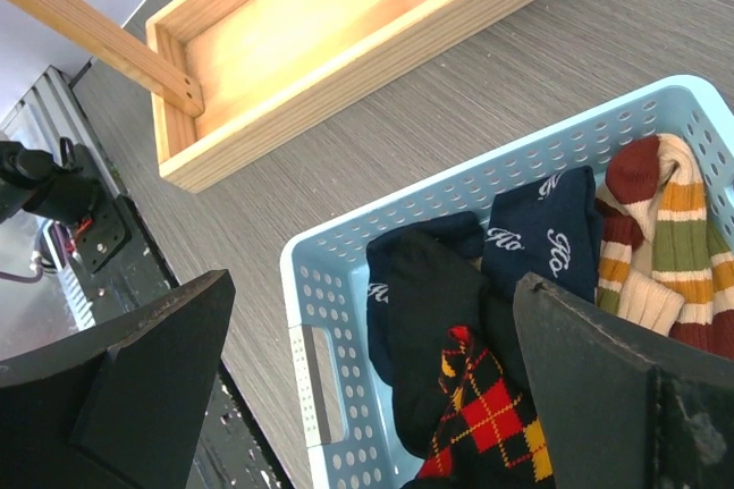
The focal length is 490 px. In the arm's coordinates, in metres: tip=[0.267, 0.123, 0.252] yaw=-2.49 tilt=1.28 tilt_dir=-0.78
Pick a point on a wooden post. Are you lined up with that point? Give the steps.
Wooden post: pixel (75, 17)
Where the gripper would land if lowered straight down: (487, 350)
Error right in the picture ≈ -0.323 m
Error up in the picture ≈ 0.293 m
Picture right, in the arm's axes = (cos(yaw), sin(yaw)) = (cos(-2.49), sin(-2.49)) = (-0.795, -0.606)
Picture up, in the arm's axes = (-sin(yaw), cos(yaw)) = (0.606, -0.795)
Move = error right · picture right + error up · picture up = -0.323 · (-0.795, -0.606) + 0.293 · (0.606, -0.795) = (0.434, -0.037) m
Target = tip + move = (0.267, 0.123) + (0.434, -0.037) = (0.701, 0.086) m
Distance to move = √(0.434² + (-0.037)²) = 0.436 m
Lined up (within 0.02 m)? 0.436 ≥ 0.02, so no
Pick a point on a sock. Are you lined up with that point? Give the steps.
Sock: pixel (542, 239)
Where the gripper would land if lowered straight down: (487, 350)
Error right in the picture ≈ 0.040 m
Error up in the picture ≈ 0.072 m
Picture right, in the arm's axes = (cos(yaw), sin(yaw)) = (cos(-2.49), sin(-2.49)) = (-0.795, -0.606)
Picture up, in the arm's axes = (-sin(yaw), cos(yaw)) = (0.606, -0.795)
Move = error right · picture right + error up · picture up = 0.040 · (-0.795, -0.606) + 0.072 · (0.606, -0.795) = (0.012, -0.081) m
Target = tip + move = (0.267, 0.123) + (0.012, -0.081) = (0.279, 0.042) m
Distance to move = √(0.012² + (-0.081)²) = 0.082 m
Lined up (within 0.02 m)? 0.082 ≥ 0.02, so no
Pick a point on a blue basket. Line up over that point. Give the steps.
Blue basket: pixel (680, 108)
Where the gripper would land if lowered straight down: (487, 350)
Error right in the picture ≈ 0.130 m
Error up in the picture ≈ 0.134 m
Picture right, in the arm's axes = (cos(yaw), sin(yaw)) = (cos(-2.49), sin(-2.49)) = (-0.795, -0.606)
Picture up, in the arm's axes = (-sin(yaw), cos(yaw)) = (0.606, -0.795)
Move = error right · picture right + error up · picture up = 0.130 · (-0.795, -0.606) + 0.134 · (0.606, -0.795) = (-0.022, -0.185) m
Target = tip + move = (0.267, 0.123) + (-0.022, -0.185) = (0.245, -0.062) m
Distance to move = √((-0.022)² + (-0.185)²) = 0.186 m
Lined up before moving (within 0.02 m)? 0.186 ≥ 0.02, so no
